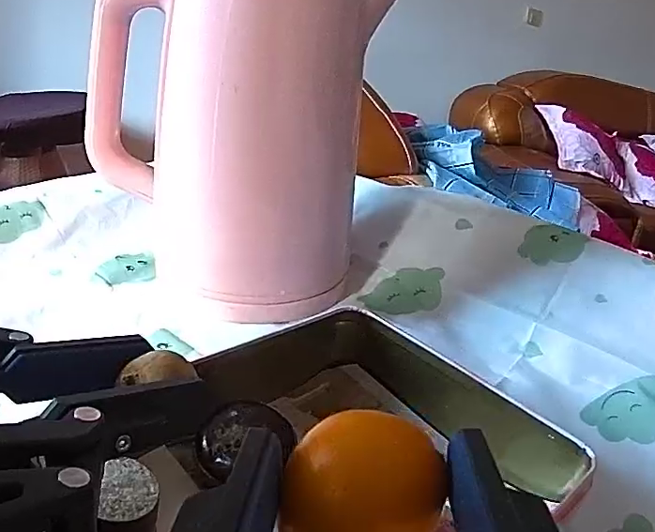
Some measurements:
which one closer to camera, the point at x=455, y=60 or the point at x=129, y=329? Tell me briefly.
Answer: The nearer one is the point at x=129, y=329.
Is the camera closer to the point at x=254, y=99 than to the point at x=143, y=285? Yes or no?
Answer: Yes.
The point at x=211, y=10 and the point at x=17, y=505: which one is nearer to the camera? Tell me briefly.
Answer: It's the point at x=17, y=505.
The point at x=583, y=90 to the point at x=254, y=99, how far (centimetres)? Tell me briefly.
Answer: Close to 273.7 centimetres.
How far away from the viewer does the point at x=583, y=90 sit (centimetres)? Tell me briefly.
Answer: Roughly 258.5 centimetres from the viewpoint.
